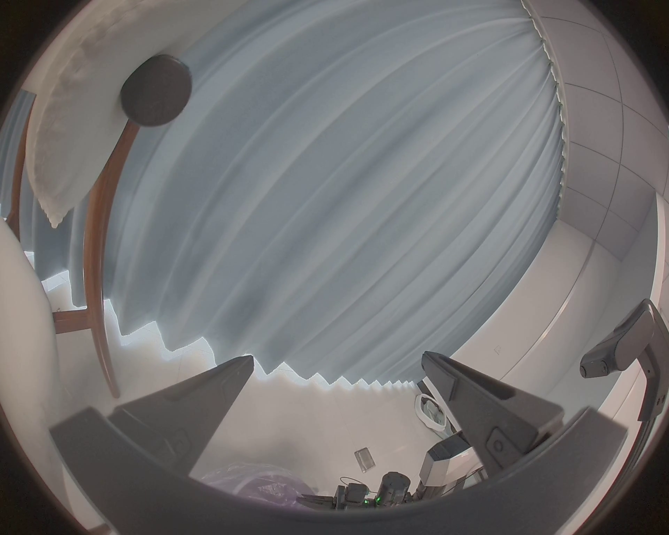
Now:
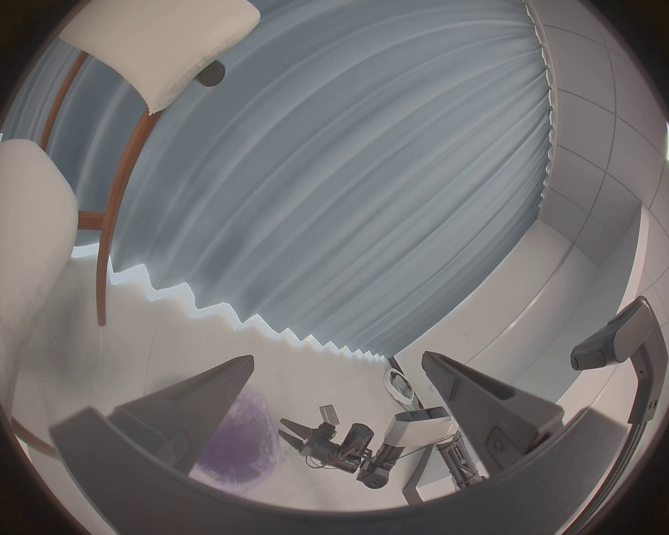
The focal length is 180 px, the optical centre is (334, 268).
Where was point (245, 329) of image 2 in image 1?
[271, 379]
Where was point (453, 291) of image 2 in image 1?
[483, 310]
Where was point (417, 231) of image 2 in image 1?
[452, 260]
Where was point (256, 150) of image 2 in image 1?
[273, 195]
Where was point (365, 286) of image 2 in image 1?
[398, 324]
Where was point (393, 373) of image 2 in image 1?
[423, 398]
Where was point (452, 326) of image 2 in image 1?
[483, 344]
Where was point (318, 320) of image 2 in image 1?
[349, 363]
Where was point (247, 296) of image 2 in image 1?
[272, 347]
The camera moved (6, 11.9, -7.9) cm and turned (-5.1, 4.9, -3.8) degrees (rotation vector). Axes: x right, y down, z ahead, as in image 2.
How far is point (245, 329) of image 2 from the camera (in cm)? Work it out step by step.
Same point in image 1: (271, 379)
Lens distortion: too large to triangulate
Estimated depth ≈ 81.5 cm
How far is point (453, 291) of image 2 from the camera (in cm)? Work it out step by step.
Same point in image 1: (483, 310)
Lens distortion: too large to triangulate
Estimated depth ≈ 152.6 cm
